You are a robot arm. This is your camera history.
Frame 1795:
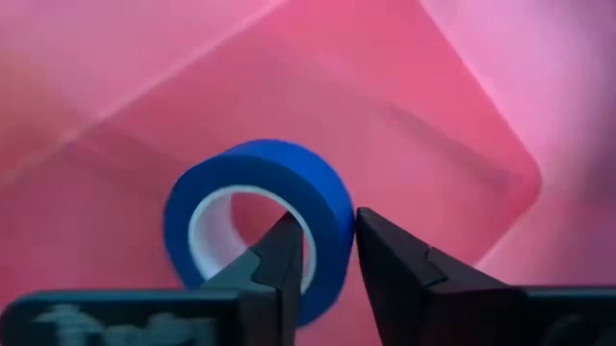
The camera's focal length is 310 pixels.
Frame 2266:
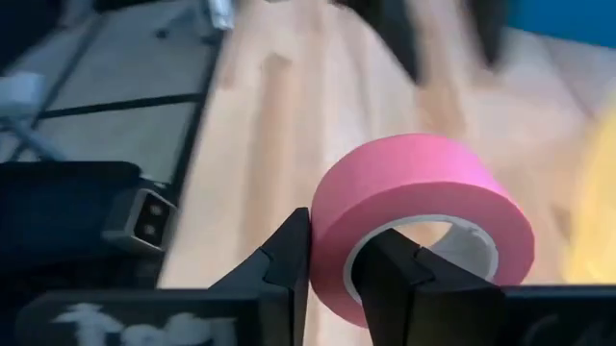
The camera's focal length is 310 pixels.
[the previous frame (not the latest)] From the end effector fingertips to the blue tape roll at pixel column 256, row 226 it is 48 millimeters.
